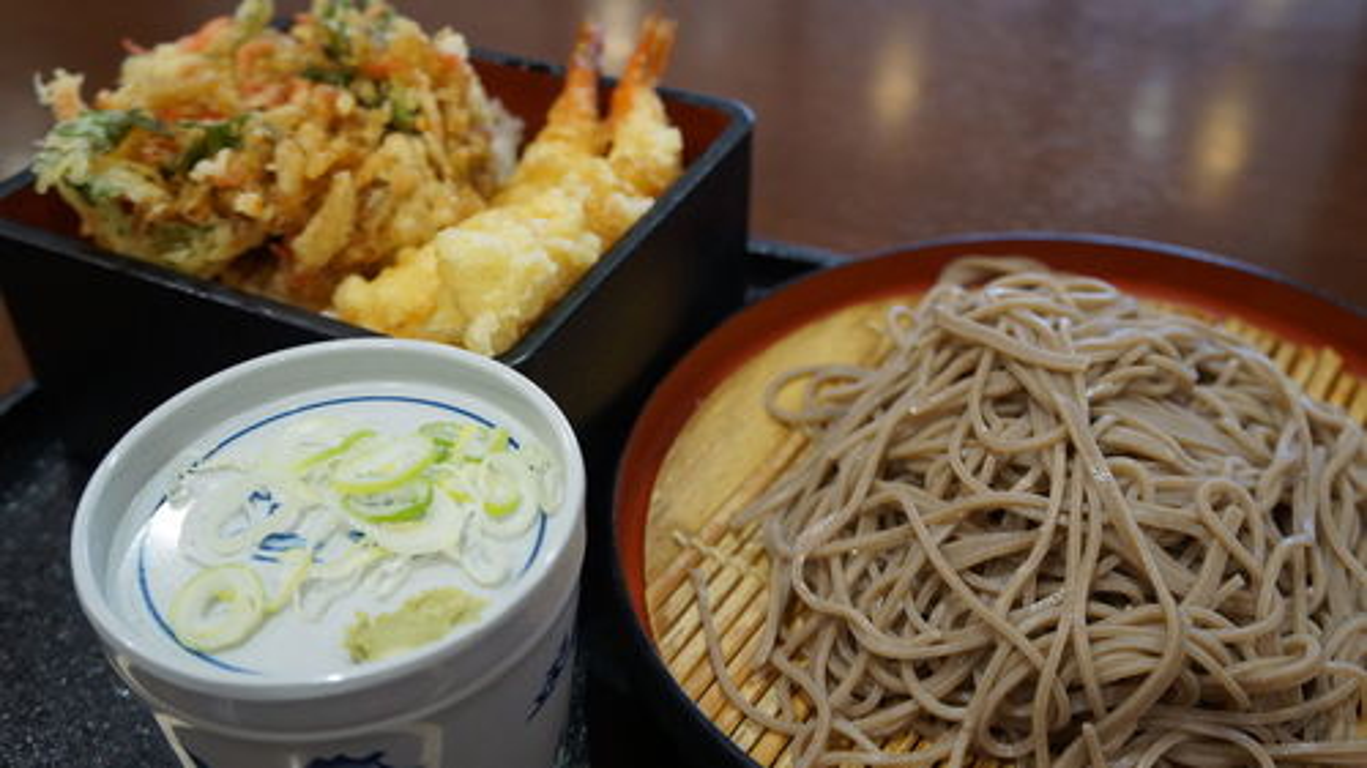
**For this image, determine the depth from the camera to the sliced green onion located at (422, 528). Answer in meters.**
0.345

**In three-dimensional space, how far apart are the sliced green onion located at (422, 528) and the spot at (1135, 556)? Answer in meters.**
0.162

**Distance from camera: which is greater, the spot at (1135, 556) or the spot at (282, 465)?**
spot at (1135, 556)

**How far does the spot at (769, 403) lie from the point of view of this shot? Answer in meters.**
0.494

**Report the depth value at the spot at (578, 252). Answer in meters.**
0.451

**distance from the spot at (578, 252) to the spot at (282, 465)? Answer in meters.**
0.113

